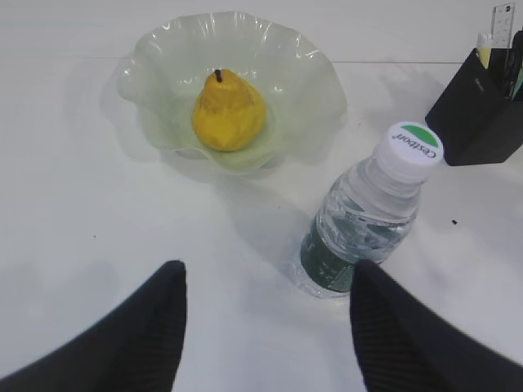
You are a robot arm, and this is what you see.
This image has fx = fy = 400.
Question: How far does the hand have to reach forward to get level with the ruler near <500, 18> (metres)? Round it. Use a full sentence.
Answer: Only counting the approach direction, the ruler near <500, 18> is forward of the fingertip plane by 0.32 m.

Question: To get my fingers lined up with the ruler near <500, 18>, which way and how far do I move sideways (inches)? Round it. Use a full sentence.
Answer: The TCP must translate sideways to align with the ruler near <500, 18>, by 9 in right.

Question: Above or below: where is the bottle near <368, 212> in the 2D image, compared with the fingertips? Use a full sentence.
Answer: In the 2D image, the bottle near <368, 212> is above the fingertips.

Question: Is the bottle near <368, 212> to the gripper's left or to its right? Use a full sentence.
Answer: The bottle near <368, 212> lies to the gripper's right.

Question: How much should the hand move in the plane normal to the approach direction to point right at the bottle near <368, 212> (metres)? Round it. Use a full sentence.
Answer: Aligning the claw with the bottle near <368, 212> in the gripper's frame takes 0.06 m right and 0.03 m down.

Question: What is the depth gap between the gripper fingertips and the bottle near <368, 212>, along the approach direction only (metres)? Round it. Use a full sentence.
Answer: The forward distance from the fingertips along the gripper's pointing direction to the bottle near <368, 212> is 0.12 m.

